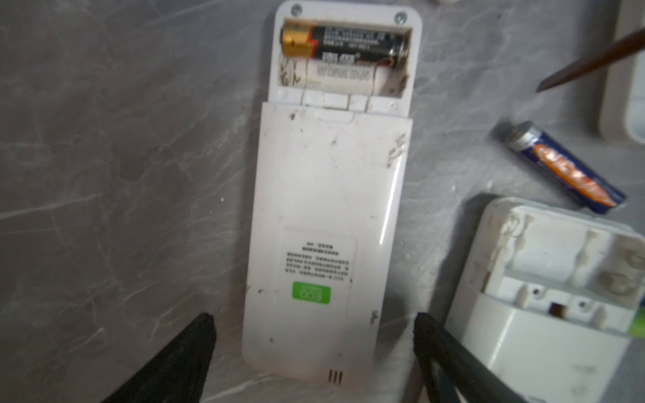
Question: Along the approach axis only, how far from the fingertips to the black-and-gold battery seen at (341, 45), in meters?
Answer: Around 0.034 meters to go.

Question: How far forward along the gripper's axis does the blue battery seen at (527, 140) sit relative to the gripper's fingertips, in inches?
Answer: The blue battery seen at (527, 140): 0.7 inches.

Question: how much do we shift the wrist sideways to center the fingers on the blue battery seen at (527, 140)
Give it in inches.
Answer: 3.1 inches to the right to line up with the blue battery seen at (527, 140).

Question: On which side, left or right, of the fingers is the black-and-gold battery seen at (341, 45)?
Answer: Pretty sure it's right.

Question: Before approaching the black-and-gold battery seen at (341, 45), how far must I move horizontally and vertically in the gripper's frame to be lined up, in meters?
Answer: To center the black-and-gold battery seen at (341, 45) on the tool axis, the gripper moves 0.011 meters to the right and 0.097 meters up.

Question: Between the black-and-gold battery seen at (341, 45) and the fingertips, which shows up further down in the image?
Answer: In the image, the fingertips appear further down.

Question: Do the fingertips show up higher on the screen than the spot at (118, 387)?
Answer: Yes.

